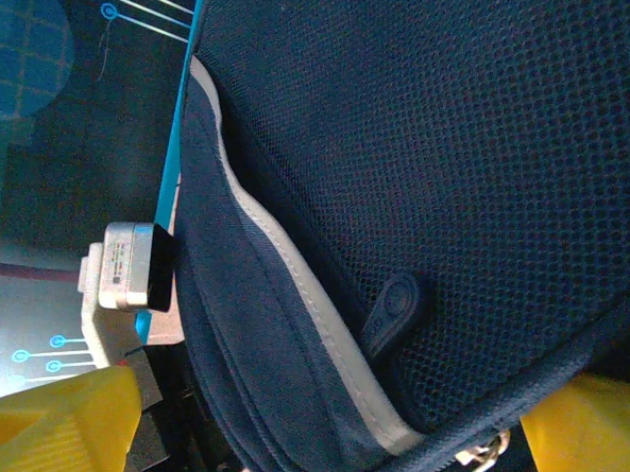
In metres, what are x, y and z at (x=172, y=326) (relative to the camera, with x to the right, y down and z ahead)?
(-0.164, 0.104, 0.482)

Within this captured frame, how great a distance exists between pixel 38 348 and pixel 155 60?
1.340ft

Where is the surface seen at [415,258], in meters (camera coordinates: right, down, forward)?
(0.023, 0.005, 0.094)

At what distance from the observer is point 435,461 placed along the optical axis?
0.07m

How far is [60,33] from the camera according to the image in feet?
1.54

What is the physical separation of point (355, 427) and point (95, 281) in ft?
0.52

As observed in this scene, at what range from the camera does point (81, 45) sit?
0.48 meters

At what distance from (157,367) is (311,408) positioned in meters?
0.10

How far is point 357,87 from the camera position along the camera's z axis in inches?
4.60

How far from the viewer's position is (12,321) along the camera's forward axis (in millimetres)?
526

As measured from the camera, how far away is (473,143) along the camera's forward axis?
0.09m

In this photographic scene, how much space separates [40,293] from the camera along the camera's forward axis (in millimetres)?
534

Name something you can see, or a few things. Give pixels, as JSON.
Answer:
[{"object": "metal ring", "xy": [479, 457]}]

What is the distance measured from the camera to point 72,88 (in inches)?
19.37

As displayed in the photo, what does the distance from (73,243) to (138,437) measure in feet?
1.50

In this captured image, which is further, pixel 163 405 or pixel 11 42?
pixel 11 42

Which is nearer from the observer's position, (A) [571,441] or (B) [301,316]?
(A) [571,441]
